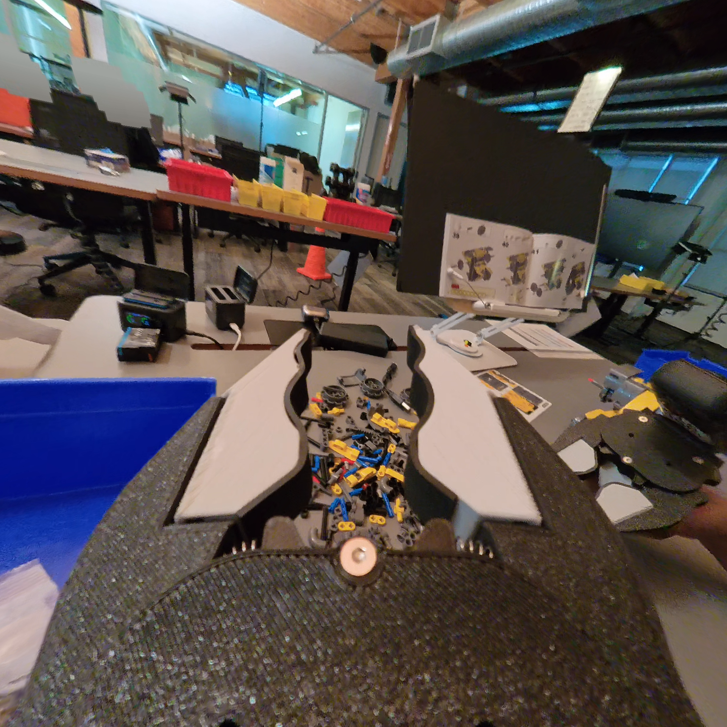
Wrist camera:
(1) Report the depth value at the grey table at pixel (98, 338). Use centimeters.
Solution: 41.8
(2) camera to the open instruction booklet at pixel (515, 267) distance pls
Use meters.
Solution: 0.531
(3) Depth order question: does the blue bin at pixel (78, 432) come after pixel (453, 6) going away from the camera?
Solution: no
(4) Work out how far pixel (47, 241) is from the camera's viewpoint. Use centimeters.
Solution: 248.4
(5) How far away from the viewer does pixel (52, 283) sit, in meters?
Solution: 1.936
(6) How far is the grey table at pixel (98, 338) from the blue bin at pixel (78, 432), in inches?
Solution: 10.3
